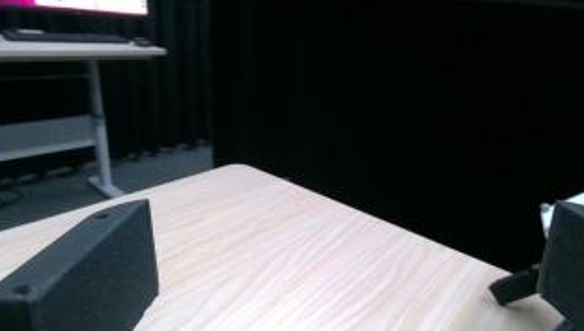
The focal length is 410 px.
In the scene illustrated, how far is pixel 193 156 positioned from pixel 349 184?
4.586ft

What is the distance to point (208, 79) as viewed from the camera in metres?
2.757

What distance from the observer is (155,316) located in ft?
1.098

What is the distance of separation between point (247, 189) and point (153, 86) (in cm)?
211.7

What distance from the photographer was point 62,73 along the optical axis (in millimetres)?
2012

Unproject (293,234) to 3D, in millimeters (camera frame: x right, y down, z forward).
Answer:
(3, 82, 475)

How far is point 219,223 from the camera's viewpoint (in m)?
0.488

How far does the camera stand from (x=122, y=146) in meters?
2.461

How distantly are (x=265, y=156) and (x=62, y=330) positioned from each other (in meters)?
1.746

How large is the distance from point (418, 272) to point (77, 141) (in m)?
1.954

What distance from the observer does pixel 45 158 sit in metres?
2.243

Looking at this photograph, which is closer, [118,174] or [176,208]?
[176,208]

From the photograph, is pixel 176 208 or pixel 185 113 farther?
pixel 185 113

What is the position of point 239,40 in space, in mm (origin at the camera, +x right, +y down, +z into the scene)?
(-202, -488, 1626)

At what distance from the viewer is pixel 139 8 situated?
198.6cm

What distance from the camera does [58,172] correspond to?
7.517ft

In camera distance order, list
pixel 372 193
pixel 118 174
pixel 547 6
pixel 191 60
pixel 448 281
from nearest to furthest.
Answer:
pixel 448 281 < pixel 547 6 < pixel 372 193 < pixel 118 174 < pixel 191 60

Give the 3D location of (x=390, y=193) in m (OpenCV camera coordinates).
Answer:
(0.367, 0.104, 1.482)

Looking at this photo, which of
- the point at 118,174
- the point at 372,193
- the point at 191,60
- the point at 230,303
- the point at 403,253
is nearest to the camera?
the point at 230,303

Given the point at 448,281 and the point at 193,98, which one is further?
the point at 193,98

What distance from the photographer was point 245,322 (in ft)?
1.101

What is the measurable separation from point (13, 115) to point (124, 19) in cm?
67.8

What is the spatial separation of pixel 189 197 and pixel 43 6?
1.619 meters
